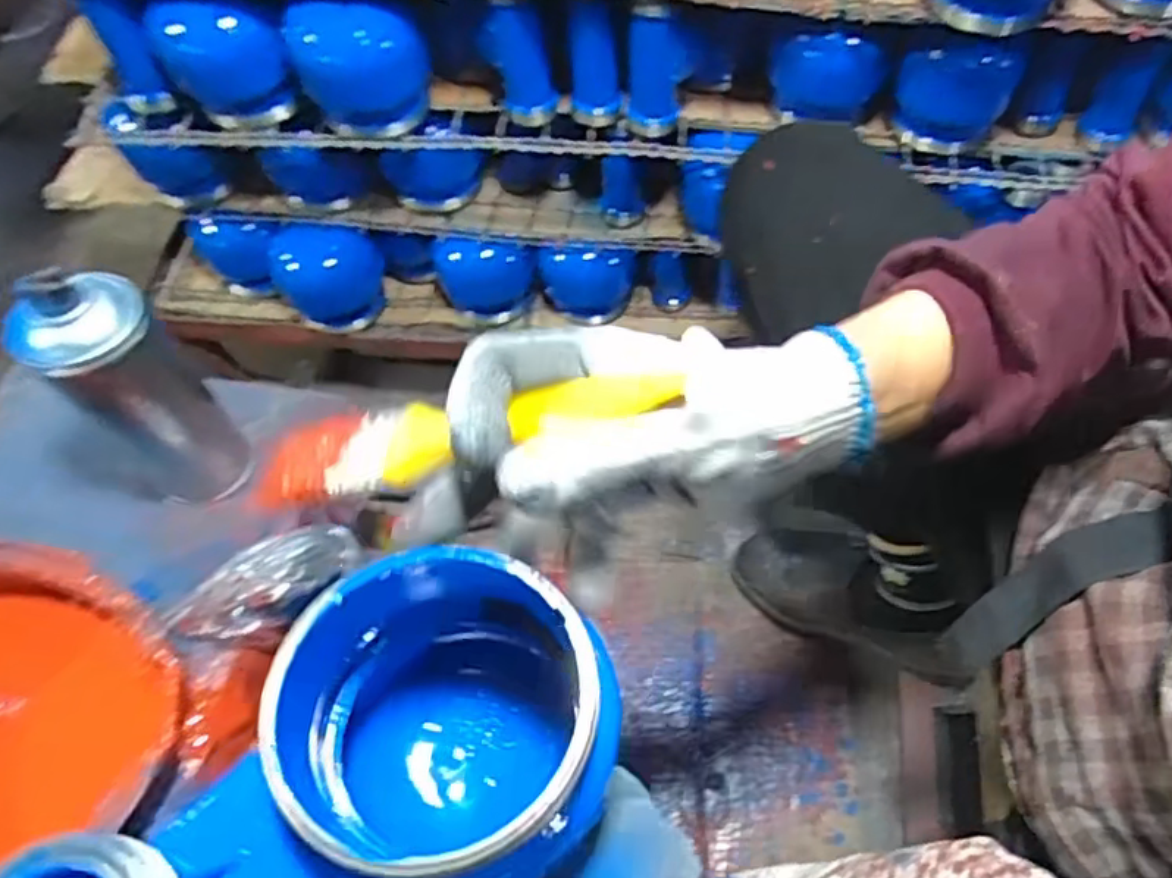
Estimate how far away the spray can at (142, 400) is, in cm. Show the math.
Edges: (20, 281), (251, 474)
Actual span ≈ 18.3 cm
Apparent span = √((251 - 20)² + (474 - 281)²) = 301 px
Focal length ≈ 810 px
Distance from the camera = focal length · actual span / apparent span = 810 · 18.3 / 301 = 49.2 cm
